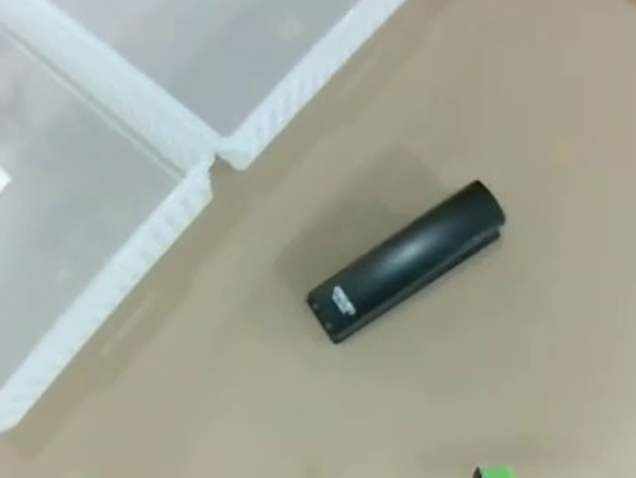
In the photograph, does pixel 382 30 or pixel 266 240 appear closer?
pixel 266 240

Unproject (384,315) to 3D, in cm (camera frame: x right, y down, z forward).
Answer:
(3.8, 4.4, 38.7)

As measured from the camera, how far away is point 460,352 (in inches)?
15.03

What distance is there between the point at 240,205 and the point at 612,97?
0.254m

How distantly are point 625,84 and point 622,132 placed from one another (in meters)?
0.037

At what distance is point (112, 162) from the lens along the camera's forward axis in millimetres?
408

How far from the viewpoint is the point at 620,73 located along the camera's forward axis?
1.378ft

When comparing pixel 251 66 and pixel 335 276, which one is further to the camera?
pixel 251 66

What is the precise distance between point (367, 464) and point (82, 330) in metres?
0.178

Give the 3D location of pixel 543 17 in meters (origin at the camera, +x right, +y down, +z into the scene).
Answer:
(0.154, -0.152, 0.429)

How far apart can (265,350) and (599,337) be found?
201 millimetres

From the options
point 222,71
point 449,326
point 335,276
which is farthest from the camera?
point 222,71

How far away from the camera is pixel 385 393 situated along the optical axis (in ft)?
1.237

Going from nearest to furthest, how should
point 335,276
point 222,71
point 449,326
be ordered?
point 335,276
point 449,326
point 222,71

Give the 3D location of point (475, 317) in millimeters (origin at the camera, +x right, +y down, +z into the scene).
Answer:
(92, 45, 386)

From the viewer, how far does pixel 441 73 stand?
42.0cm

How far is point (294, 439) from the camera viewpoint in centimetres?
37.2

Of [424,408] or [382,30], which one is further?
[382,30]

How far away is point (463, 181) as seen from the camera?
0.404m

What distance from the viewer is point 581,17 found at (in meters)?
0.429

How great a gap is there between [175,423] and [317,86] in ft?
0.714

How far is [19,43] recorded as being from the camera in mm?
429

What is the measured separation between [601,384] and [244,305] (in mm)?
219
